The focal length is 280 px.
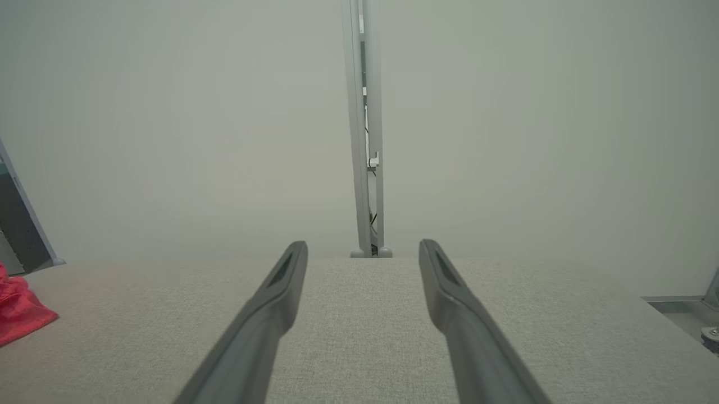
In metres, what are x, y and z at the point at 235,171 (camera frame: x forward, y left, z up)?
(0.701, 0.313, 0.136)

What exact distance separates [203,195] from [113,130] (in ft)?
0.87

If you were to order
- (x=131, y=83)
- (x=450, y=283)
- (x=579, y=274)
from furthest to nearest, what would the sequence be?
(x=131, y=83) → (x=579, y=274) → (x=450, y=283)

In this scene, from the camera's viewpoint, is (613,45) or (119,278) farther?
(613,45)

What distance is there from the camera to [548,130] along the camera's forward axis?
0.61 metres

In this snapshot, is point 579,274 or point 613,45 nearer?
point 579,274

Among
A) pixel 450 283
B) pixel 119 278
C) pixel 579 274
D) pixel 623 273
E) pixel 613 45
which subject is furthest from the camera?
pixel 623 273

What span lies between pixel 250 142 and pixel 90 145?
1.380 ft

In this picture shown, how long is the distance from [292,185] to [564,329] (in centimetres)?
61.0

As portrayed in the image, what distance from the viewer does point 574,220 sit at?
0.67 meters

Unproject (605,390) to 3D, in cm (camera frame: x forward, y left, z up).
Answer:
(22.2, -21.0, -14.0)

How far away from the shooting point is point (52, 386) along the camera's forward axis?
245 mm

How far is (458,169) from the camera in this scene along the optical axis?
2.181ft

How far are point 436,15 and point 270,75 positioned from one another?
381 millimetres

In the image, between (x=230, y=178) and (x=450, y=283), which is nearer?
(x=450, y=283)

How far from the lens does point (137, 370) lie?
0.26 metres

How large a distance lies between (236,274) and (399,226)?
431 millimetres

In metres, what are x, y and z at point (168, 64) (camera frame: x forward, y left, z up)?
(0.619, 0.434, 0.369)

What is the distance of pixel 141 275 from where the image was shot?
1.472ft

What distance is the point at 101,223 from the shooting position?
75.8 centimetres

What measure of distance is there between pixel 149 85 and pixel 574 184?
40.76 inches

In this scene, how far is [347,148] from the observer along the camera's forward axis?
26.50 inches

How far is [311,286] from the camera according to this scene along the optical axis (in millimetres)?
384
